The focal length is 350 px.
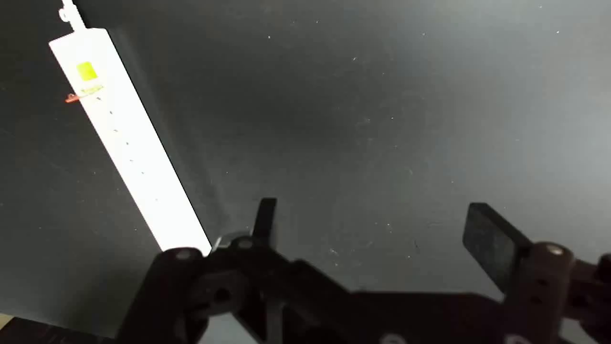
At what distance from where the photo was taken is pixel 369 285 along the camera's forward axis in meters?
0.534

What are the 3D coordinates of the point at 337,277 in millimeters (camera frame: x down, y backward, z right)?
(158, -535, 45)

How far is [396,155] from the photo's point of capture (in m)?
0.440

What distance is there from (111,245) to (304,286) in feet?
1.884

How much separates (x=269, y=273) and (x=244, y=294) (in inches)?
1.07

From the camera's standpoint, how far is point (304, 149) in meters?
0.451

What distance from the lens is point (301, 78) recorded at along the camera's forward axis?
41.2 centimetres

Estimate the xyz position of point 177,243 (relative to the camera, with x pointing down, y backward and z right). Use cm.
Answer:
(9.9, -49.6, -18.4)

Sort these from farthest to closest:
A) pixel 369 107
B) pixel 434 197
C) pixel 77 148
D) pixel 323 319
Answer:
pixel 77 148, pixel 434 197, pixel 369 107, pixel 323 319

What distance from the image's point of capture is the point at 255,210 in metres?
0.501

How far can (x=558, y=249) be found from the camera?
0.116m

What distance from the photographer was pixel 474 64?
1.261ft

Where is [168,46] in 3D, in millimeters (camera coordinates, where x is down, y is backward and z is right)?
(-151, -413, -164)

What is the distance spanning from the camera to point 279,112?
434 millimetres

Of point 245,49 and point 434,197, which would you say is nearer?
point 245,49

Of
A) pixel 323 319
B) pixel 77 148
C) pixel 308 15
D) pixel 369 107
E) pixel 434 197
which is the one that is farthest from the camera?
pixel 77 148

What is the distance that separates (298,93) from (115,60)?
22.2cm

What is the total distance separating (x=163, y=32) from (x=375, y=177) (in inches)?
12.27

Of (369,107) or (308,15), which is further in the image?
(369,107)

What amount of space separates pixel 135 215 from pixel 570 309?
540 millimetres

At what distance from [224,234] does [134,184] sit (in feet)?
0.483

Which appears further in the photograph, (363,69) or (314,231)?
(314,231)

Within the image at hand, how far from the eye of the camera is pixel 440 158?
1.425ft
